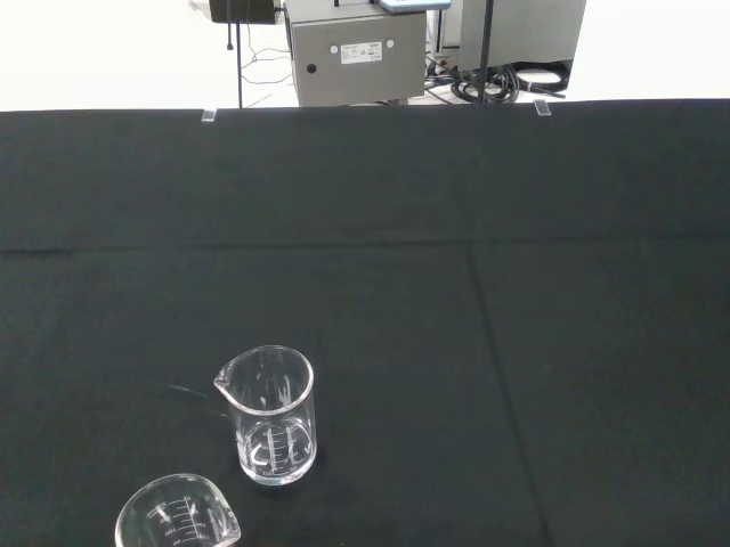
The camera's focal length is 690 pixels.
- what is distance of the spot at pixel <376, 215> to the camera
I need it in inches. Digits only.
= 33.3
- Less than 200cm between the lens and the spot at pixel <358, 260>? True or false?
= true
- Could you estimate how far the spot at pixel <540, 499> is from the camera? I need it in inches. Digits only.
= 21.9
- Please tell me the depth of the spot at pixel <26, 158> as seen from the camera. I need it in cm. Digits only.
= 93.7
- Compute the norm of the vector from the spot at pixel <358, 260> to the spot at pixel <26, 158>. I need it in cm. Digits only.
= 49.1
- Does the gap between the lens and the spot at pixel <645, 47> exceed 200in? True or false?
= false
